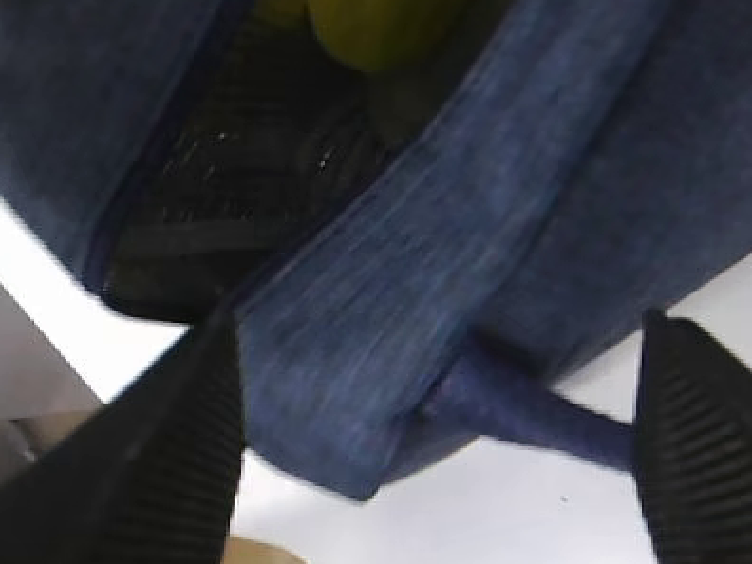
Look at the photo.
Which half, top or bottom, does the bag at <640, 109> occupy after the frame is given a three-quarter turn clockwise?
top
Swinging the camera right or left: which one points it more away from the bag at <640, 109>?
left
